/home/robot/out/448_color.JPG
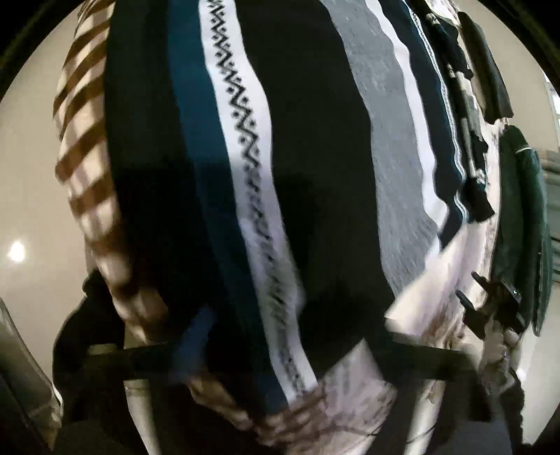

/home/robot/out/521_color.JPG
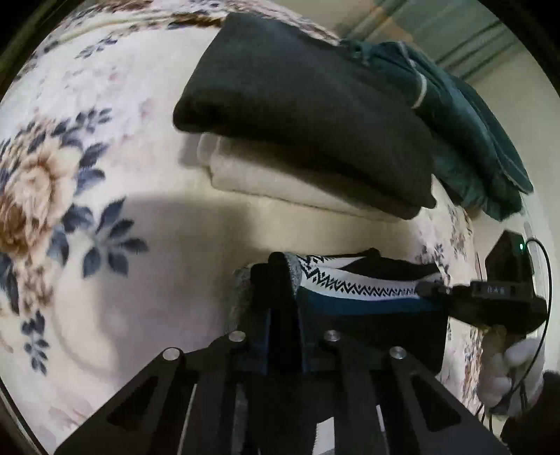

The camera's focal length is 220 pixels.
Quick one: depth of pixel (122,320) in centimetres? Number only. 9.8
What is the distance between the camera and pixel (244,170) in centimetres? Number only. 15.6
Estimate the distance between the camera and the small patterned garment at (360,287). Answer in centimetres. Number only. 17.3
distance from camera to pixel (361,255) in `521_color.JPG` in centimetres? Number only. 21.0
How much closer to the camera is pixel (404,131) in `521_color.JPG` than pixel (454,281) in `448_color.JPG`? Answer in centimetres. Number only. 5.9
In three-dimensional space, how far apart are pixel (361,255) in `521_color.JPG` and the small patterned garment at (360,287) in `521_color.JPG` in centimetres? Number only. 4.7
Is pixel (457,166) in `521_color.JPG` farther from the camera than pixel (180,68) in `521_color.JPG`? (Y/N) Y
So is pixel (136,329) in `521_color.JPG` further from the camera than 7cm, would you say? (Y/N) Y
